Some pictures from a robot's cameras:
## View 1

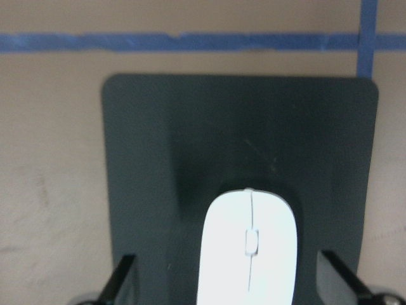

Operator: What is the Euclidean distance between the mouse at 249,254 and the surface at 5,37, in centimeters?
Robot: Roughly 17.6 centimeters.
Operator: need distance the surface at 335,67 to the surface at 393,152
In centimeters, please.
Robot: Best guess: 6.8 centimeters.
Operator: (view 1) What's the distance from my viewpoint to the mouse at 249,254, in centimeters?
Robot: It's about 16.6 centimeters away.
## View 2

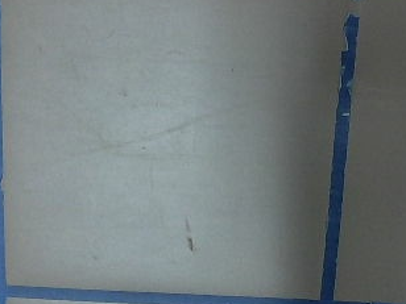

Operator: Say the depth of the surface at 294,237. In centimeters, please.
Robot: Roughly 44.7 centimeters.
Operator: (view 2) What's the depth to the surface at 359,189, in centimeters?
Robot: Around 43.2 centimeters.
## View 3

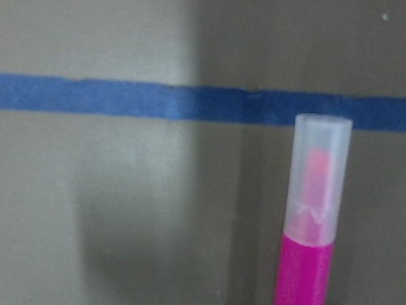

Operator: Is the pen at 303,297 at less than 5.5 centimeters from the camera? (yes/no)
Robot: No.
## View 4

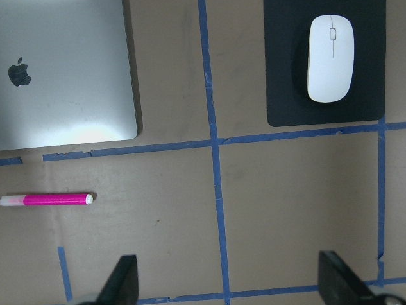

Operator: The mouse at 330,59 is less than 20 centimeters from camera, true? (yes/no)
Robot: No.
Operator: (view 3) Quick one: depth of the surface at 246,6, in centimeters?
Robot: Depth: 12.9 centimeters.
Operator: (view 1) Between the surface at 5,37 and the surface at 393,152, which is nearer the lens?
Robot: The surface at 5,37 is closer.
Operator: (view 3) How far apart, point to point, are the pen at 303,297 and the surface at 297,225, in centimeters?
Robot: They're about 2.2 centimeters apart.
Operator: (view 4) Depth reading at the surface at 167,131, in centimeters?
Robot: I'd estimate 42.5 centimeters.
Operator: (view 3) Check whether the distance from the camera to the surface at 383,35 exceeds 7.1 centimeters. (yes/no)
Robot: Yes.
